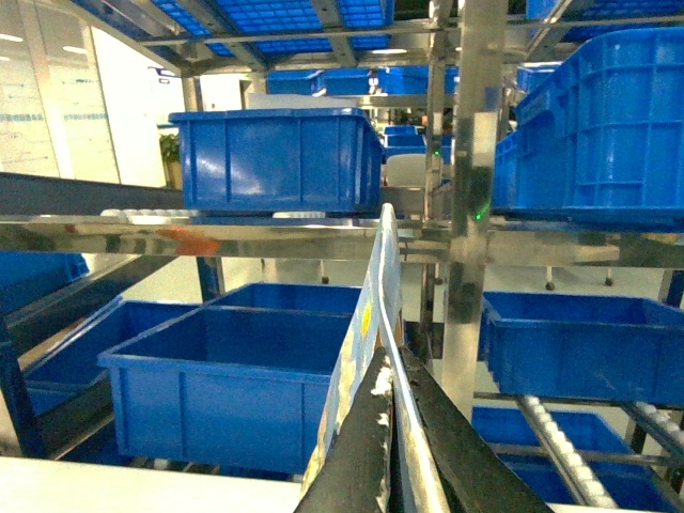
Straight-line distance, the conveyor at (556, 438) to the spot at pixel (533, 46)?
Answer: 812 mm
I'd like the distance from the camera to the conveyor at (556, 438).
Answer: 780 mm
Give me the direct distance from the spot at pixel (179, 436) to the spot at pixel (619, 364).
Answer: 887 mm
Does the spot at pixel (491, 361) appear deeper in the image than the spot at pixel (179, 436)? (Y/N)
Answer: Y
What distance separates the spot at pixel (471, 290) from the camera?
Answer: 466 mm
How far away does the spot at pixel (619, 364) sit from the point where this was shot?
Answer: 928 mm
